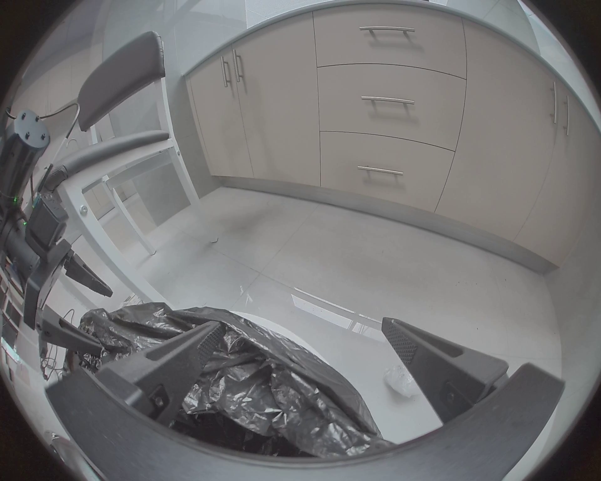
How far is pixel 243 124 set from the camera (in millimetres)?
622

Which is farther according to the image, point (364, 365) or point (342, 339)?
point (342, 339)

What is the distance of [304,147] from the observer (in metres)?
0.575

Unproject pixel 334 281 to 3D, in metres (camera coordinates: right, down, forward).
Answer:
(0.096, 0.116, 0.445)

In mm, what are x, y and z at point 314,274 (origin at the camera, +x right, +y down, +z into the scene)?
(42, 100, 471)

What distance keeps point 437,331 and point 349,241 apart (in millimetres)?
389

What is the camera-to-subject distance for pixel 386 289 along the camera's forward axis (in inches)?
16.00

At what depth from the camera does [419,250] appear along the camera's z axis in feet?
1.627

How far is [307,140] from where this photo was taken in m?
0.550

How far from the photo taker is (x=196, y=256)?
562 mm

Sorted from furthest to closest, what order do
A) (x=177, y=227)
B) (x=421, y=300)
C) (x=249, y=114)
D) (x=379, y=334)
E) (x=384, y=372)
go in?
(x=177, y=227), (x=249, y=114), (x=421, y=300), (x=379, y=334), (x=384, y=372)

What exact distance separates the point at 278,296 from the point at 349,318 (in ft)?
0.633

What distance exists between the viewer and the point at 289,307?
1.301 ft

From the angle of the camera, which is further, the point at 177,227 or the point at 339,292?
the point at 177,227

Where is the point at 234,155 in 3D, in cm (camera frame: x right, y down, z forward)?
(-35.3, -45.7, 76.9)

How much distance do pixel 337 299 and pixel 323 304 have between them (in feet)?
0.129

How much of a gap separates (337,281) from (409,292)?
211mm

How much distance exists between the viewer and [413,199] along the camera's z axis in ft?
1.606

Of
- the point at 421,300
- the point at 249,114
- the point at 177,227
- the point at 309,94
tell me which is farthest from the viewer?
the point at 177,227

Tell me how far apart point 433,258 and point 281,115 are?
765 millimetres

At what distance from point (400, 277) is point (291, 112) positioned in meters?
0.675

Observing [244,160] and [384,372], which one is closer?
[384,372]

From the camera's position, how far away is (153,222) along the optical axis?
731mm
